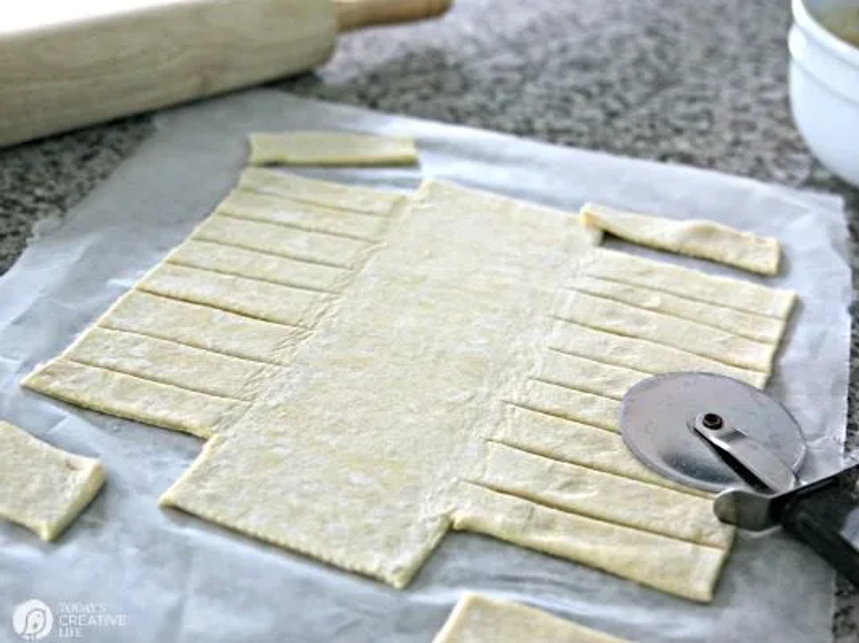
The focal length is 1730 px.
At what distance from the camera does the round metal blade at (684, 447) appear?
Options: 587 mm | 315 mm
587 mm
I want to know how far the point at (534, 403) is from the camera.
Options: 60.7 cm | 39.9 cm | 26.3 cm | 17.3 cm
60.7 cm
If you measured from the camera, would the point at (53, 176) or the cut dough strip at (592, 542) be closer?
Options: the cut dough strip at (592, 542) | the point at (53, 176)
the cut dough strip at (592, 542)
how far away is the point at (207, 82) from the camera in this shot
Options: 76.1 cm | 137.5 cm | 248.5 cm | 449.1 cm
76.1 cm
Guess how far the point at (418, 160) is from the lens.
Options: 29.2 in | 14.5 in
29.2 in
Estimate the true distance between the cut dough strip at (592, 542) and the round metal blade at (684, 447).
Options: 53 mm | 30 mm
53 mm
